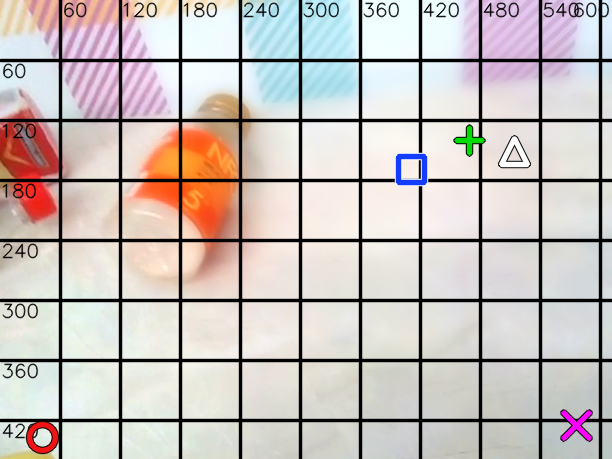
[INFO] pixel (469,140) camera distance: 40 centimeters
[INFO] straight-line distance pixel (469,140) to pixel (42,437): 33 centimeters
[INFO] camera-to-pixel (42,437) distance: 28 centimeters
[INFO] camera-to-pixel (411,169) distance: 39 centimeters
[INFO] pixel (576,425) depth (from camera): 23 centimeters
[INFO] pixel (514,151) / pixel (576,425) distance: 21 centimeters
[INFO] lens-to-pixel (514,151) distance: 38 centimeters
